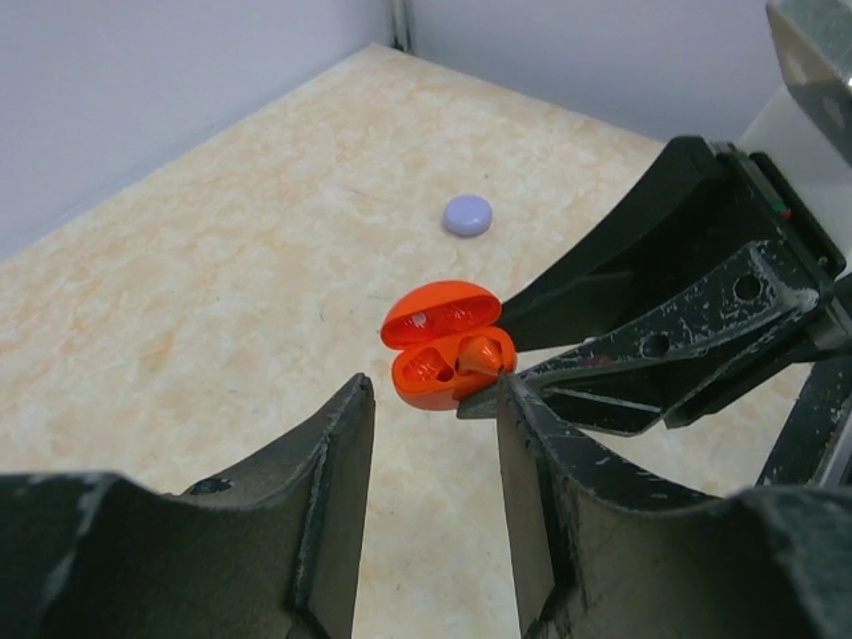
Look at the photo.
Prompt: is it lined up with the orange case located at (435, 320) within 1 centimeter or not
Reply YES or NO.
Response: NO

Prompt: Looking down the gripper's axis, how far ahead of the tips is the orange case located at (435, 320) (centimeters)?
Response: 4.6 centimeters.

